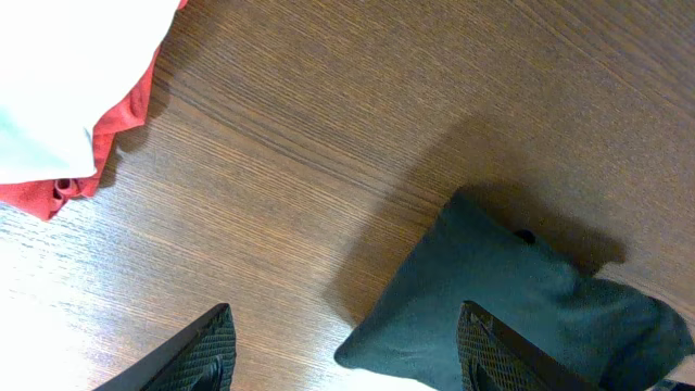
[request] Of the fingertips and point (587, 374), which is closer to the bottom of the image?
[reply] Point (587, 374).
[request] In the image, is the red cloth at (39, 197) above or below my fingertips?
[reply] Above.
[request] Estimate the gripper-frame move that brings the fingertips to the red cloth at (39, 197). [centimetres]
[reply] 20.2 centimetres to the left, 2.9 centimetres down and 13.4 centimetres forward.
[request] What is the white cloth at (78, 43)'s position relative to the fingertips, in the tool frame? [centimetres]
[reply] 15.0 centimetres to the left, 6.3 centimetres up and 14.1 centimetres forward.
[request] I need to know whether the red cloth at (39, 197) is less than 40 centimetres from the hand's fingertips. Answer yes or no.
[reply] Yes.
